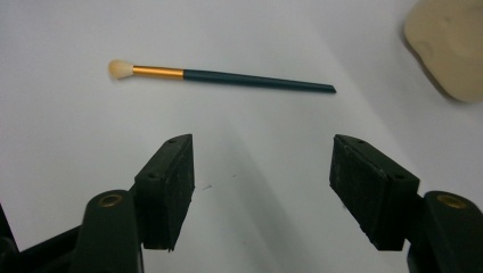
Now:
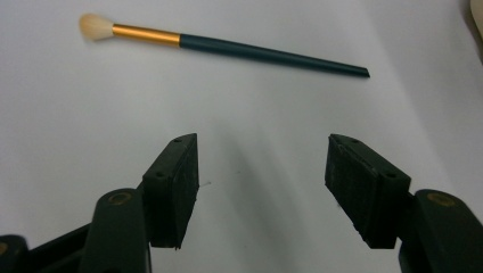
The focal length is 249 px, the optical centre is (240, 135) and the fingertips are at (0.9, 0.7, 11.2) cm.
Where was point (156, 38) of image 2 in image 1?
[165, 73]
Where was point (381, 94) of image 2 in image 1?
[347, 105]
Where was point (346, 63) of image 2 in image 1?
[315, 82]
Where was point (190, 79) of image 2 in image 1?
[192, 102]
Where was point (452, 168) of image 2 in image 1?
[422, 164]
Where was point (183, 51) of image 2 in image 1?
[186, 83]
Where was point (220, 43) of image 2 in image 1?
[215, 74]
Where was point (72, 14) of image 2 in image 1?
[103, 60]
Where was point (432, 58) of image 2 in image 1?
[385, 75]
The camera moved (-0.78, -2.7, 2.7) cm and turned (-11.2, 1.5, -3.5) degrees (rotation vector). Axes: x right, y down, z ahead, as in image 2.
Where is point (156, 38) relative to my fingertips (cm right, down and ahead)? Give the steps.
Same point in image 1: (165, 73)
Lens distortion: small
With the camera's turn undone = (165, 73) rotated by (11.2, -1.5, 3.5) degrees = (158, 12)
Parallax in y = 12 − 38 = -26 px
Pixels from centre = 12 − 135 = -123 px
Depth = (focal length × move down − pixels from centre × move ahead) ÷ parallax = (249 × (-2.7) − (-123) × 2.7) ÷ (-26) = (-672.3 − (-332.1)) ÷ (-26) = -340.2 ÷ (-26) = 13.1 cm
Right of the camera = (x − centre x) × depth ÷ focal length = (156 − 240) × 13.1 ÷ 249 = -4.4 cm
Down from the camera = (y − centre y) × depth ÷ focal length = (38 − 135) × 13.1 ÷ 249 = -5.1 cm
Offset = (right, down, depth) − fingertips = (-4.4, -5.1, 13.1) − (0.9, 0.7, 11.2) = (-5.3, -5.8, 1.9) cm
If I closed now, would that point be between the fingertips? no
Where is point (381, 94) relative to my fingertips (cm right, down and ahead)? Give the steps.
Same point in image 1: (347, 105)
Lens distortion: small
With the camera's turn undone = (347, 105) rotated by (11.2, -1.5, 3.5) degrees = (347, 61)
Parallax in x = 347 − 381 = -34 px
Pixels from centre = 347 − 240 = 107 px
Depth = (focal length × move right − pixels from centre × move ahead) ÷ parallax = (249 × (-0.78) − 107 × 2.7) ÷ (-34) = (-194.22 − 288.9) ÷ (-34) = -483.12 ÷ (-34) = 14.2 cm
Right of the camera = (x − centre x) × depth ÷ focal length = (381 − 240) × 14.2 ÷ 249 = 8.0 cm
Down from the camera = (y − centre y) × depth ÷ focal length = (94 − 135) × 14.2 ÷ 249 = -2.3 cm
Offset = (right, down, depth) − fingertips = (8.0, -2.3, 14.2) − (0.9, 0.7, 11.2) = (7.1, -3.0, 3.0) cm
If I closed now, would that point be between the fingertips? no
